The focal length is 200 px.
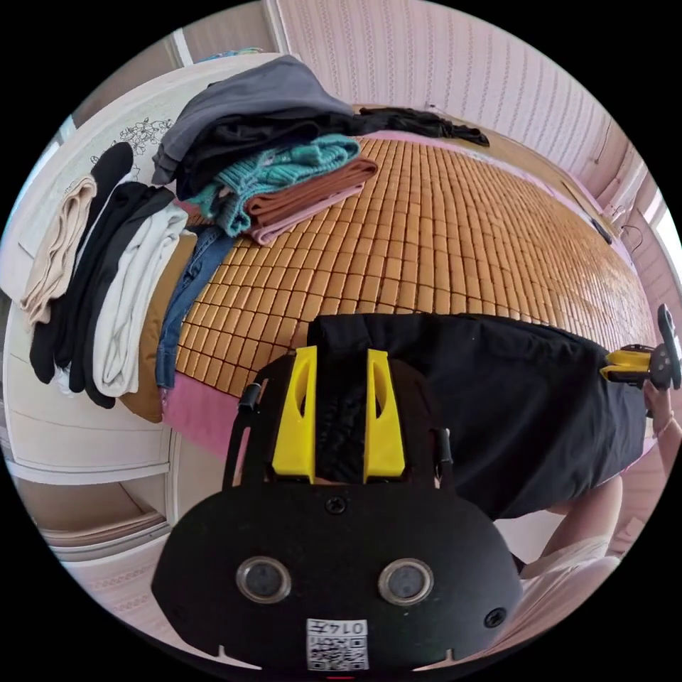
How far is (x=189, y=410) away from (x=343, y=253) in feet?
1.239

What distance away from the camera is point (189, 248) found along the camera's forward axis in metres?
0.256

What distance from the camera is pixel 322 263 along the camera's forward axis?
309mm

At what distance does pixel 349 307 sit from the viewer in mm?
282

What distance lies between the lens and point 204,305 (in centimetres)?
31.3

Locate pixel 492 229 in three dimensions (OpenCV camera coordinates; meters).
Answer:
(0.315, -0.251, 0.312)

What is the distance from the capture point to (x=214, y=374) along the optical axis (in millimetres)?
273

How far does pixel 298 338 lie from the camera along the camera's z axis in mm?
275

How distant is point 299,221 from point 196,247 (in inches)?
7.87

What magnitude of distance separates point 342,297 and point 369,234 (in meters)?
0.138

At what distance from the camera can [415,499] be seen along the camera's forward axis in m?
0.046

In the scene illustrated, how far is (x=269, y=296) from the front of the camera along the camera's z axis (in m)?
0.301

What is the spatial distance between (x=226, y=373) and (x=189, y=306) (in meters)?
0.159

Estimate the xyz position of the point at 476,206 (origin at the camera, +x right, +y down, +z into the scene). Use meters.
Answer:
(0.304, -0.324, 0.333)

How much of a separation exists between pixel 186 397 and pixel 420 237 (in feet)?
1.646

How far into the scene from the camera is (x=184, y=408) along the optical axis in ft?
0.890

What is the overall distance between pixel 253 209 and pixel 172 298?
0.203m

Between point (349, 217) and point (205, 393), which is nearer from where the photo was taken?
point (205, 393)

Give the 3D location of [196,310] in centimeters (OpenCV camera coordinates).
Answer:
(-28.4, -6.9, 31.3)

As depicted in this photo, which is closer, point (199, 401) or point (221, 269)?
point (199, 401)
